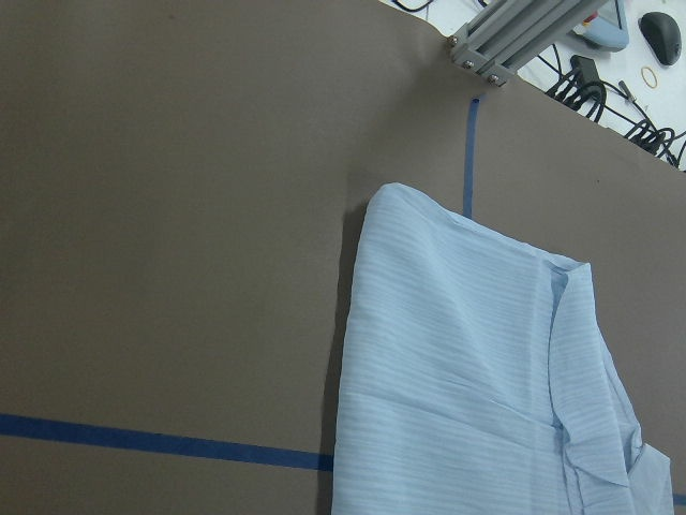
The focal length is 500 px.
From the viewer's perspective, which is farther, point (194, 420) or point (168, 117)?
point (168, 117)

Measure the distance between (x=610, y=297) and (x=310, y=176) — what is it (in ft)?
1.126

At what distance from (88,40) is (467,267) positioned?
0.329 metres

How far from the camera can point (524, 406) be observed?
1.363 ft

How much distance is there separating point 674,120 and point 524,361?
29.01 inches

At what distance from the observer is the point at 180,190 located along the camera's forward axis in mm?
327

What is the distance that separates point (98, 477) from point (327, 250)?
0.200 meters

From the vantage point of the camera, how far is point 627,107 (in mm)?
833

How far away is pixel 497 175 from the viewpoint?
47.9 centimetres

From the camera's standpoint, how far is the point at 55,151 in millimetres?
297

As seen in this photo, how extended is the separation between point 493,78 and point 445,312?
25.1cm

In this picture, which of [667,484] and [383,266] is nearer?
[383,266]

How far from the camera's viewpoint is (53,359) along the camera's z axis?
268mm

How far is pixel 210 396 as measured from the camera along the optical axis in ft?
0.988

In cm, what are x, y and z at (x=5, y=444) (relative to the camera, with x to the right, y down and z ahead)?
(-17.0, 9.3, 24.9)

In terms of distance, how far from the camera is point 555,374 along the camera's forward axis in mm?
440

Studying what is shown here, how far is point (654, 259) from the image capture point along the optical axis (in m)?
0.567

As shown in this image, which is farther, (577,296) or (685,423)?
(685,423)

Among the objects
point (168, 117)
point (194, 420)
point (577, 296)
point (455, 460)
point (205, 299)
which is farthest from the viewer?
point (577, 296)

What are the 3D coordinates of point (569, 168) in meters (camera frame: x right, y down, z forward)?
(0.243, -0.098, 0.535)

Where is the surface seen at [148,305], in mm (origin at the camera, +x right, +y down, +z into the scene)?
(-117, 27, 299)

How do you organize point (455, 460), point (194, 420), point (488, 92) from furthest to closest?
point (488, 92), point (455, 460), point (194, 420)

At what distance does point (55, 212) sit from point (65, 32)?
0.124 metres
